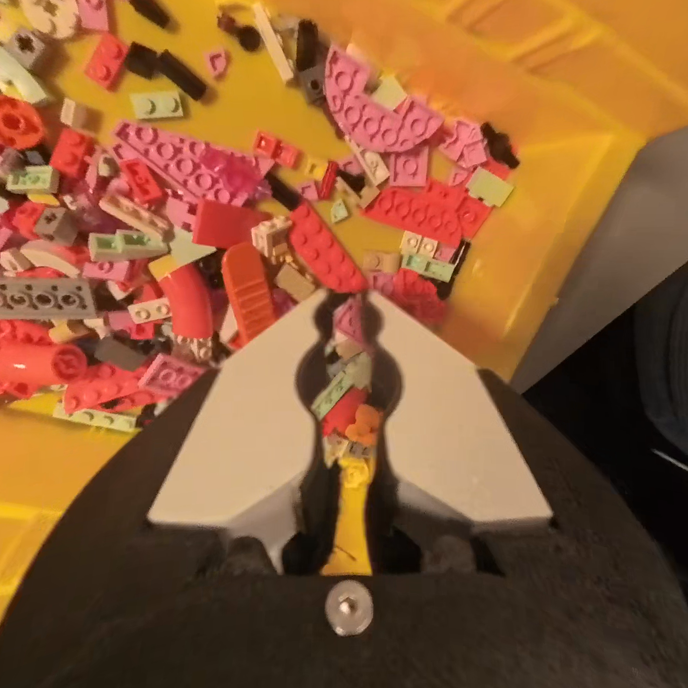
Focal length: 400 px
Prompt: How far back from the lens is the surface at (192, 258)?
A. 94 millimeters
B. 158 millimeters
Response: B. 158 millimeters

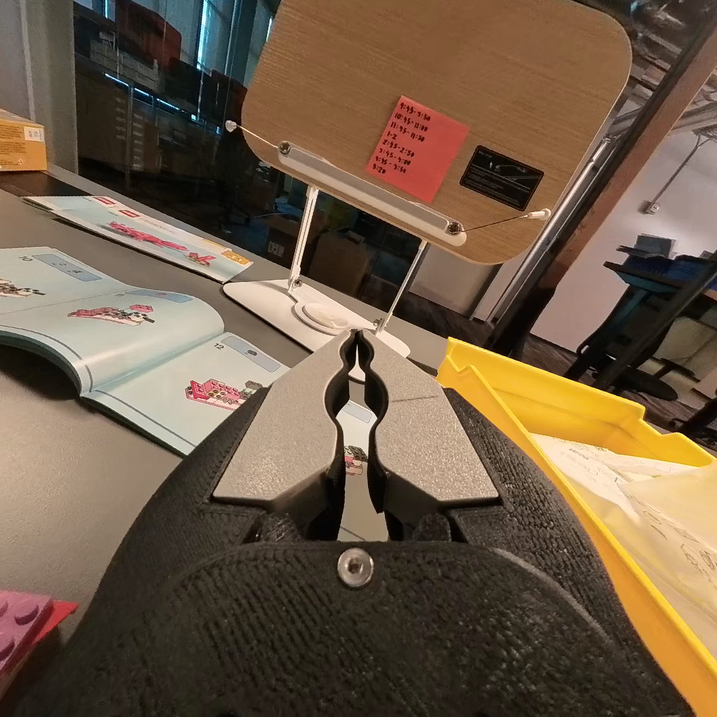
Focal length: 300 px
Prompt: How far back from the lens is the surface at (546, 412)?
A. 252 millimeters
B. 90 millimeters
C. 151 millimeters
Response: A. 252 millimeters

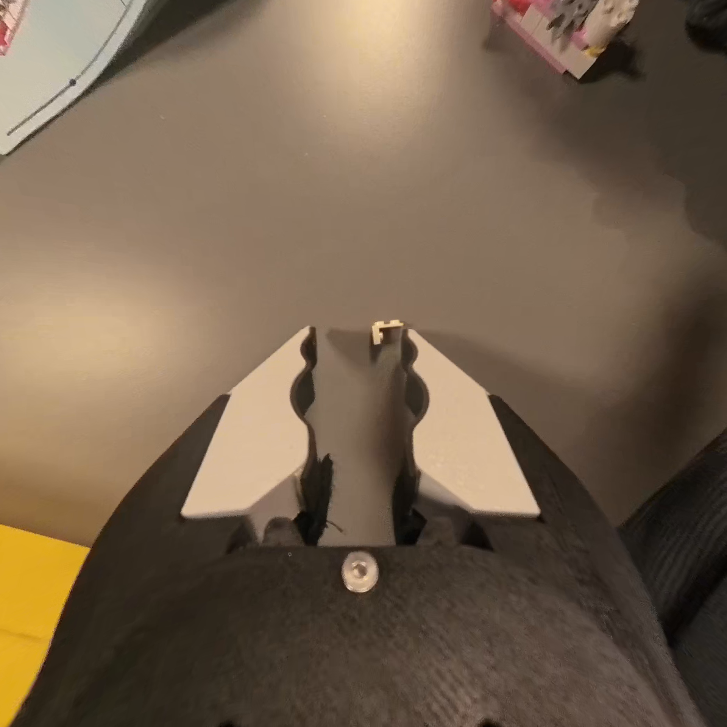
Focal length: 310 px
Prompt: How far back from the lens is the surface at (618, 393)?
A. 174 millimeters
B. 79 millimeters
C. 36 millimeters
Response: A. 174 millimeters

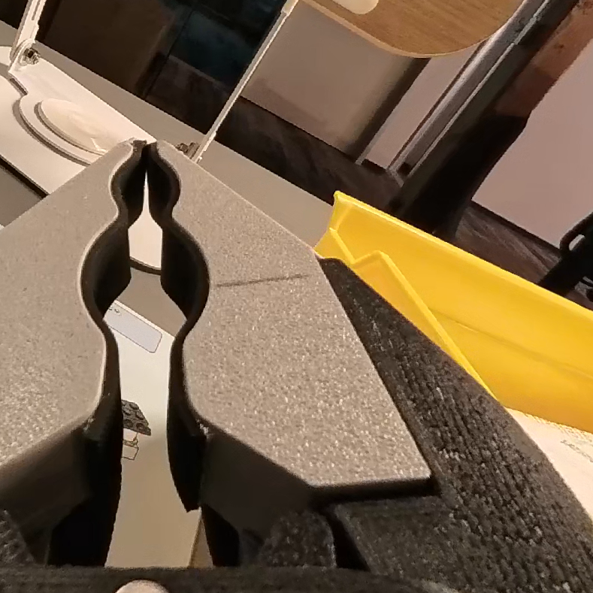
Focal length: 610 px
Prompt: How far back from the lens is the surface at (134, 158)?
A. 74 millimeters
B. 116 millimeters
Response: B. 116 millimeters

